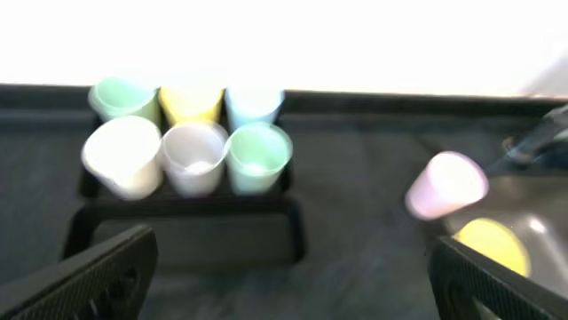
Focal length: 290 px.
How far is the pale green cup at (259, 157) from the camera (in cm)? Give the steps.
Real size ~ 9.0 cm
Edges: (259, 123), (259, 193)
Size in pixels = 193 - 123 = 70 px
Depth = focal length * real size / size in pixels = 290 * 9.0 / 70 = 37.3 cm
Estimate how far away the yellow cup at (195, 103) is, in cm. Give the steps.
Real size ~ 7.5 cm
Edges: (163, 106), (221, 102)
Size in pixels = sqrt((221 - 163)**2 + (106 - 102)**2) = 58 px
Depth = focal length * real size / size in pixels = 290 * 7.5 / 58 = 37.5 cm
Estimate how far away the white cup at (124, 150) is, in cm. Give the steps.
Real size ~ 9.4 cm
Edges: (99, 127), (160, 183)
Size in pixels = sqrt((160 - 99)**2 + (183 - 127)**2) = 83 px
Depth = focal length * real size / size in pixels = 290 * 9.4 / 83 = 32.8 cm
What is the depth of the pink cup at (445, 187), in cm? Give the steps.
Real size ~ 7.6 cm
Edges: (433, 158), (454, 210)
Size in pixels = sqrt((454 - 433)**2 + (210 - 158)**2) = 56 px
Depth = focal length * real size / size in pixels = 290 * 7.6 / 56 = 39.4 cm
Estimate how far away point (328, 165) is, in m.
0.474
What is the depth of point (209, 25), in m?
0.357
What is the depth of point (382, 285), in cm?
37.8
